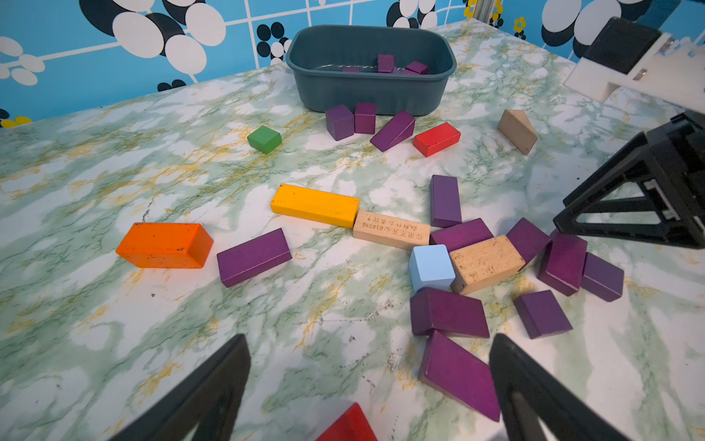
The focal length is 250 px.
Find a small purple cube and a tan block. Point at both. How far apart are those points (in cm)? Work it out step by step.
Small purple cube: at (603, 278), depth ≈ 22.1 cm
Tan block: at (488, 261), depth ≈ 21.3 cm
Difference in the image plane ≈ 10.8 cm
Depth difference = 22.1 - 21.3 = 0.8 cm
Distance = √(difference in the image plane² + depth difference²) = √(10.8² + 0.8²) = 10.8 cm
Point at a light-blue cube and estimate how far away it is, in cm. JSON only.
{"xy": [431, 271], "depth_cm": 20.4}
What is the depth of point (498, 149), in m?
0.346
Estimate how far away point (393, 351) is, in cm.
19.5
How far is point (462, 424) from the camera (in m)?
0.171
